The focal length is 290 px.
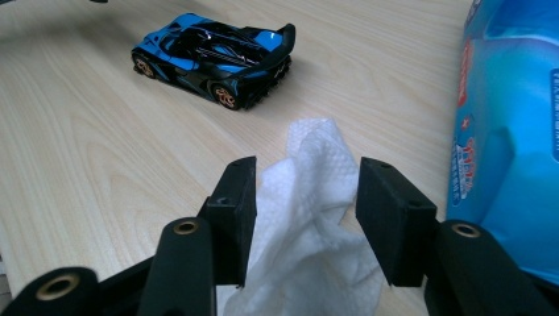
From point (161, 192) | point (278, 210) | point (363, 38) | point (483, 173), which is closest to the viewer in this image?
point (483, 173)

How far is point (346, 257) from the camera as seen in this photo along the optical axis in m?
0.135

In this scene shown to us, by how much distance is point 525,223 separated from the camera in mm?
93

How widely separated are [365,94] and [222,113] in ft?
0.337

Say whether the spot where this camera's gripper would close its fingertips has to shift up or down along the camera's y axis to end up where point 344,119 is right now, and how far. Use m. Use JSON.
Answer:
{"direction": "up", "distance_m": 0.032}

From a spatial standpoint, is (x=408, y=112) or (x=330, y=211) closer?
(x=330, y=211)

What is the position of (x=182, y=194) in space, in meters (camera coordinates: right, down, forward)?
(-0.057, 0.021, 0.169)

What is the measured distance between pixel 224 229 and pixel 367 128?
13.6cm

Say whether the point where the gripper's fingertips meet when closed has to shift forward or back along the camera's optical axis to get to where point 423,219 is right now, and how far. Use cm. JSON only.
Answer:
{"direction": "back", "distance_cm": 4.6}

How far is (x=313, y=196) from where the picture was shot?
0.151 meters

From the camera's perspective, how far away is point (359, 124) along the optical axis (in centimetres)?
18.5

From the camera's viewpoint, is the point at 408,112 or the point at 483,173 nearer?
the point at 483,173

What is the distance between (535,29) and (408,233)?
11.6 cm

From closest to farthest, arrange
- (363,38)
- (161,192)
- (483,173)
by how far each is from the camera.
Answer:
(483,173) < (161,192) < (363,38)

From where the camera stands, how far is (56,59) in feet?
0.927

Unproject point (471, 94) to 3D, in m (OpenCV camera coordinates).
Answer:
(0.094, -0.031, 0.139)

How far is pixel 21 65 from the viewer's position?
0.934ft

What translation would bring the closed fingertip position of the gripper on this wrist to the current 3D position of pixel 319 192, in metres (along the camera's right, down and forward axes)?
(0.013, 0.012, 0.042)

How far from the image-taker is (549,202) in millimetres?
88

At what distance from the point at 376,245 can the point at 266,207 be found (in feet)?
0.251

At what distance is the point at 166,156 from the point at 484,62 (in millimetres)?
184

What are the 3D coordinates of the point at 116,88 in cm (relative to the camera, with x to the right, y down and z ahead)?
(-13.7, -5.8, 24.1)

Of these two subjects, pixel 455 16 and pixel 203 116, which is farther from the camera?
pixel 455 16

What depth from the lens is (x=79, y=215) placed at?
6.64 inches

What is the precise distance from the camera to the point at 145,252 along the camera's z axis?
15.0 centimetres

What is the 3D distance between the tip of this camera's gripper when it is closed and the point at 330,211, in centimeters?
4.7

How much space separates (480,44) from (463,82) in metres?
0.022
